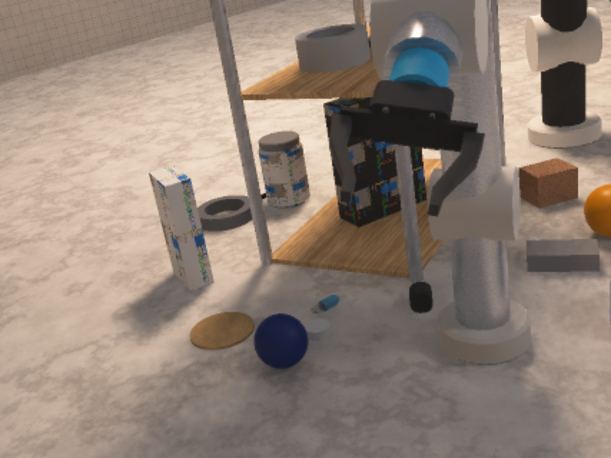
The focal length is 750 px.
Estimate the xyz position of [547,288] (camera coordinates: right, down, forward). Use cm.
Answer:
(31.8, 7.8, 100.2)

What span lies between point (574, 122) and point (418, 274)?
1.942ft

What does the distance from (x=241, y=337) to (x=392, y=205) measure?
40.2 centimetres

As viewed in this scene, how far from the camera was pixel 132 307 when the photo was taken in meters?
1.129

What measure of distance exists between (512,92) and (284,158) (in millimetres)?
763

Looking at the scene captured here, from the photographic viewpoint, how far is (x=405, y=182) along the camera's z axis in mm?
1005

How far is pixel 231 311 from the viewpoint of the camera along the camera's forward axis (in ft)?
3.518

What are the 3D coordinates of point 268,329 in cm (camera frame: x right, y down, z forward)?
(-4.5, 12.0, 89.4)

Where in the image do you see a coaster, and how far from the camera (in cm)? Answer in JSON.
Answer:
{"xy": [222, 331], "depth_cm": 101.8}

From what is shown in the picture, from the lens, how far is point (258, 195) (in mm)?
1141

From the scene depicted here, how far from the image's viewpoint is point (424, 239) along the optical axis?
116.8cm

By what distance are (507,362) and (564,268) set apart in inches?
8.89

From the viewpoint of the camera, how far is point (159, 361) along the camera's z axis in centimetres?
98.0

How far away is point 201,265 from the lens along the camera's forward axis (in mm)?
1141

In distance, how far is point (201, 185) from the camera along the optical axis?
158.1cm
